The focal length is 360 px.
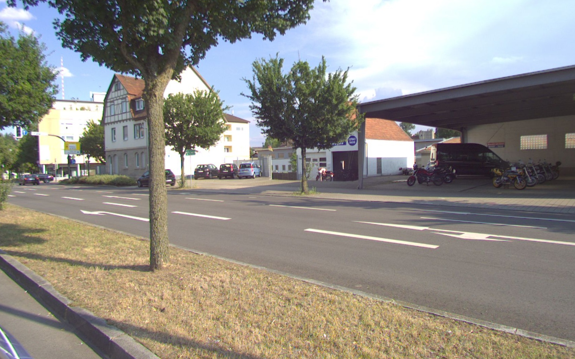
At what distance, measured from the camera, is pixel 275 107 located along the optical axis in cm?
1891

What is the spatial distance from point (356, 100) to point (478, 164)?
13591mm

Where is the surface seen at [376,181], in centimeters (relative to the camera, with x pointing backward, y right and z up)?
(-2723, 681, -16)

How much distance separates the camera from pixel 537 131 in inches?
1221

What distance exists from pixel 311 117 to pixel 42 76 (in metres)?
11.2

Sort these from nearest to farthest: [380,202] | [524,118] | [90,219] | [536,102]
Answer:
[90,219] → [380,202] → [536,102] → [524,118]

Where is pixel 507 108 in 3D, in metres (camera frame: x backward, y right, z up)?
(-22.44, 14.02, 4.37)

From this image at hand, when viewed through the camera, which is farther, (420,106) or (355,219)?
(420,106)

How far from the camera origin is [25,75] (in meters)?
11.0

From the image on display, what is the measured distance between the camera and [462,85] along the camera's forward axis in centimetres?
1664

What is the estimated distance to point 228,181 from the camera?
3434cm

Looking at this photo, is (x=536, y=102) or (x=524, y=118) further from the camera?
(x=524, y=118)

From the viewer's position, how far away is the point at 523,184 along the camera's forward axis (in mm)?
17272

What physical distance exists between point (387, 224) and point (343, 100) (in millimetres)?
9086

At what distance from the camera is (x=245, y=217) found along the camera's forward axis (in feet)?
36.6

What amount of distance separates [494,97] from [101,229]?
65.5 feet

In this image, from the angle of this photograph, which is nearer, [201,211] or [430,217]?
[430,217]

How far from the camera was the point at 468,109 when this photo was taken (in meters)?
24.3

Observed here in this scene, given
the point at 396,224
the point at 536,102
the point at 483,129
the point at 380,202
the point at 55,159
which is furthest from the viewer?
the point at 55,159

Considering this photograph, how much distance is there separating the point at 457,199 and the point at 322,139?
7101 mm

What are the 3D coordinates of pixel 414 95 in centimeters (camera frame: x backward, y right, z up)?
(-1823, 656, 421)

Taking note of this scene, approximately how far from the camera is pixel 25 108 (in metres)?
11.0

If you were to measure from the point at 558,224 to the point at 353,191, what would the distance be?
38.9 feet
